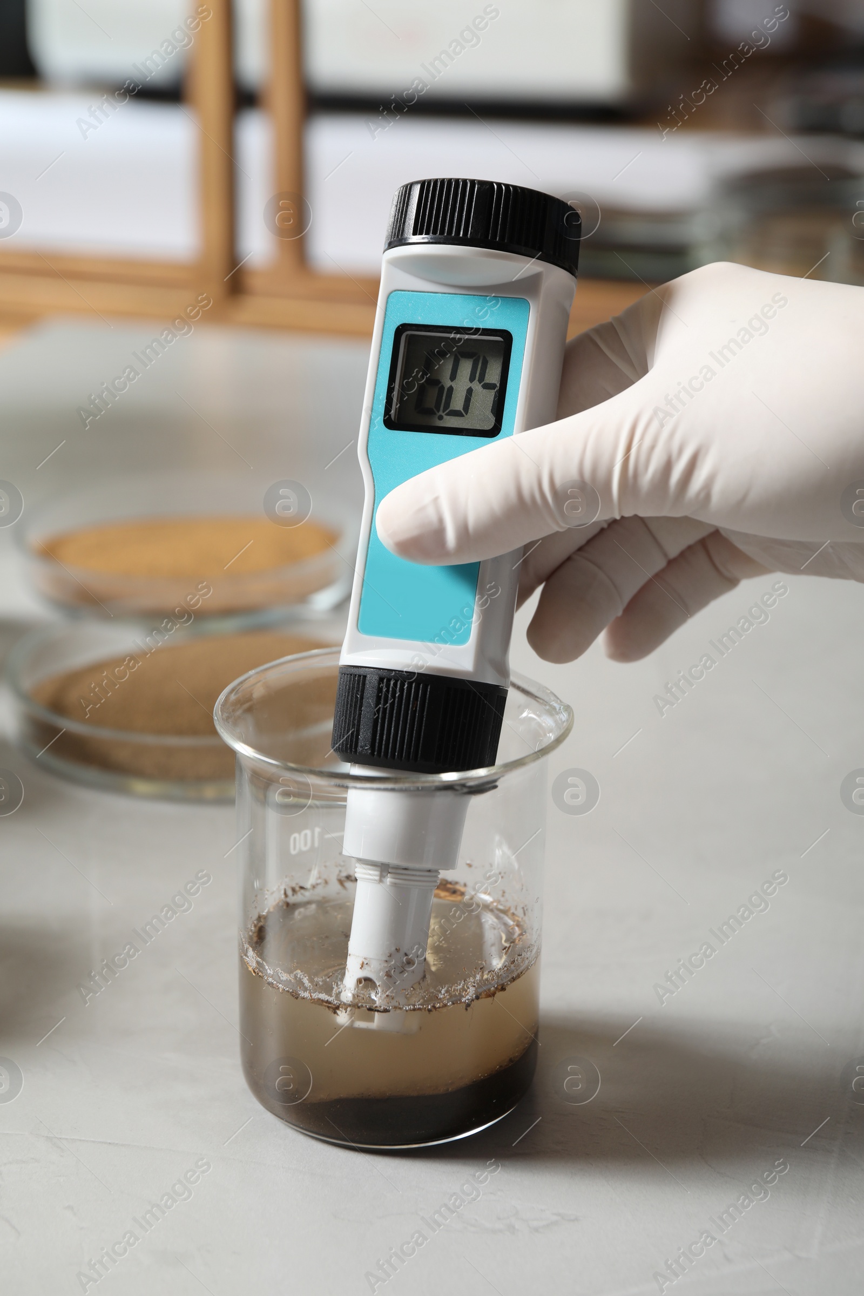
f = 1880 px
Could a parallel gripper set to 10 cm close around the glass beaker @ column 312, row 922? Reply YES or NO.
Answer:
YES
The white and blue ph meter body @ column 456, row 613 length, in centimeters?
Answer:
14 cm
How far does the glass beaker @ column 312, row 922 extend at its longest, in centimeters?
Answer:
8 cm
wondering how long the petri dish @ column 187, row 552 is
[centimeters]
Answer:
10 cm
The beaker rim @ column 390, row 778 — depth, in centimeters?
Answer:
29 cm
